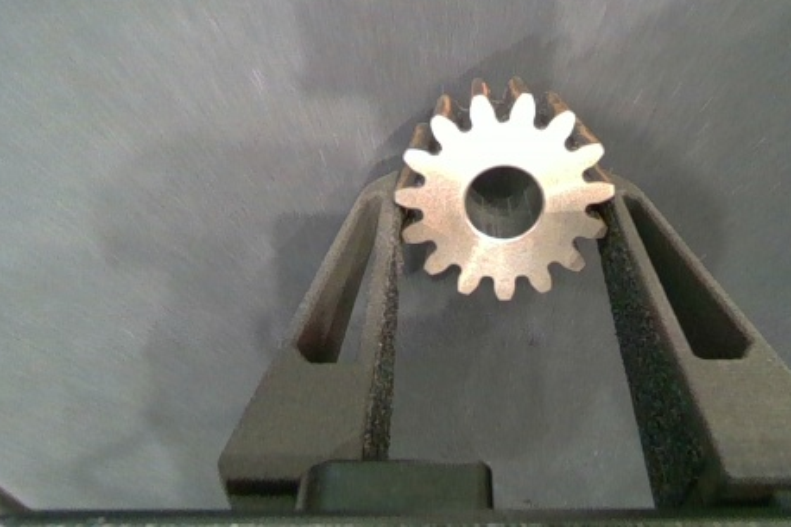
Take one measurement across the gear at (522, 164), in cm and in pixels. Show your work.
True span ≈ 3.9 cm
Endpoints: (459, 265), (562, 101)
Span in the image = √((562 − 459)² + (265 − 101)²) = 194 px
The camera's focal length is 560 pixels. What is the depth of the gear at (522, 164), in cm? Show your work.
Distance = focal length × true span / span in the image = 560 × 3.9 / 194 = 11.3 cm
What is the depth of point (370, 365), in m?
0.074
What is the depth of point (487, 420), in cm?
17.0
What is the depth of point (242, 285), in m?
0.157
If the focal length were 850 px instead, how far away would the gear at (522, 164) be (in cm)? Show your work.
Distance = focal length × true span / span in the image = 850 × 3.9 / 194 = 17.1 cm
